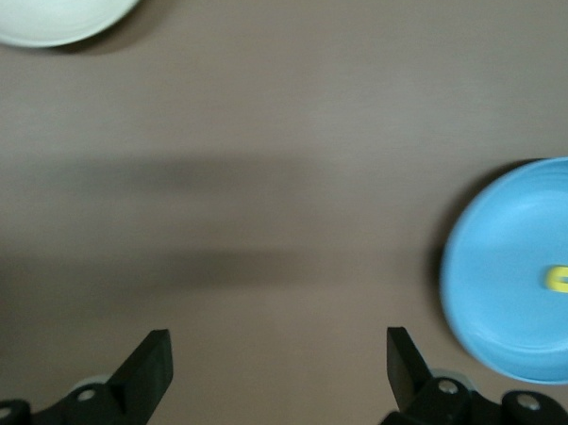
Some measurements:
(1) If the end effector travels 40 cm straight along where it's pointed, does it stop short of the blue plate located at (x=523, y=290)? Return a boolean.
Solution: false
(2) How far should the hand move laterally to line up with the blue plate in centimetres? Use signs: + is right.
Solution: +20.7
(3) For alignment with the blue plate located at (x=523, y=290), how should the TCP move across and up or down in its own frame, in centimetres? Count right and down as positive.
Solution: +20.7, +3.9
